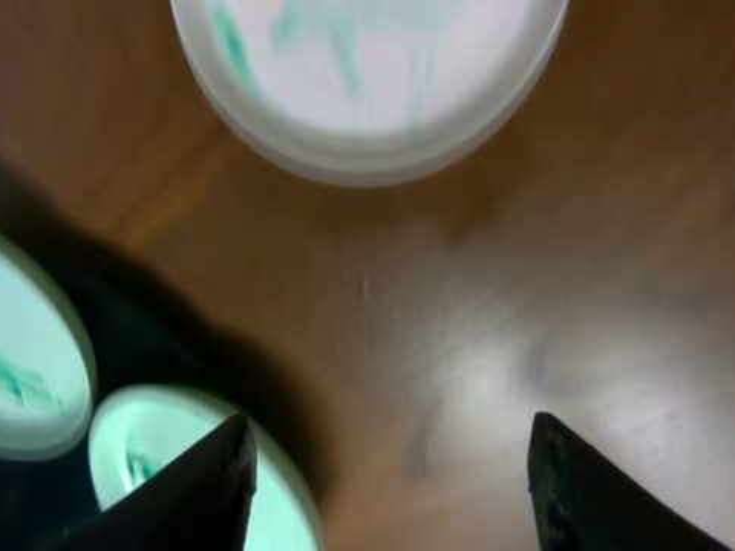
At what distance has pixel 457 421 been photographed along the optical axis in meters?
0.291

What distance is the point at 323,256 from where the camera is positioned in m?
0.280

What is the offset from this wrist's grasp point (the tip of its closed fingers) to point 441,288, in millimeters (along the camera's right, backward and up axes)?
(37, -174, 27)

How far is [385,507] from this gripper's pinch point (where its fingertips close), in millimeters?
256

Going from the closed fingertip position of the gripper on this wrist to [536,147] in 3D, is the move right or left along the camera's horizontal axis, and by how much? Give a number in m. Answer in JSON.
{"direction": "right", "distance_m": 0.079}

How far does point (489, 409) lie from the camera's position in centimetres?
28.3

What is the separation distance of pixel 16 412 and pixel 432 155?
34.5cm

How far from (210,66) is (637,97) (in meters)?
0.205

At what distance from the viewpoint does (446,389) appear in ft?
0.938

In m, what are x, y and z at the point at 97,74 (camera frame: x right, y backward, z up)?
(-0.151, -0.281, 0.113)

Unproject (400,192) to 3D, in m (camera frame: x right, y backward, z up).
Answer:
(0.017, -0.258, 0.043)

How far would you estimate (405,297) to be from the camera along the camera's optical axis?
0.904ft

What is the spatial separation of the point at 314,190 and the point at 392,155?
0.159 ft

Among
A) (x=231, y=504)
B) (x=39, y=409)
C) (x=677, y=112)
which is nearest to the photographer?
(x=231, y=504)

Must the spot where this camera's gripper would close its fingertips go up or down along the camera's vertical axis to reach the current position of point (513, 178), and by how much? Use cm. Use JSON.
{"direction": "up", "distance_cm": 8.2}

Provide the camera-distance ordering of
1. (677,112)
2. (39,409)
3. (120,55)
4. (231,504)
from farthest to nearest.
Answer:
1. (39,409)
2. (120,55)
3. (677,112)
4. (231,504)

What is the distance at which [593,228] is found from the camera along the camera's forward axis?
24.1 cm

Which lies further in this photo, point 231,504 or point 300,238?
point 300,238

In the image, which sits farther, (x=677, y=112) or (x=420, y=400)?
(x=420, y=400)

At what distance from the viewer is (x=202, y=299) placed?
30.8 cm

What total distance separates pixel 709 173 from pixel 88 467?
433 mm

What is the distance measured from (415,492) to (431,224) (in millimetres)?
173

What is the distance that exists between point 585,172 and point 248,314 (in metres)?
0.203

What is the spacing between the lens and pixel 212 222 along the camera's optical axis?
29.1 centimetres

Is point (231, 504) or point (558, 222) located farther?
point (558, 222)

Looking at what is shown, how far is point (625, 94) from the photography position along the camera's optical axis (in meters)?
0.220

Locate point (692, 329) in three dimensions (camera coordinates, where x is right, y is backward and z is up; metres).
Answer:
(0.164, -0.243, -0.027)
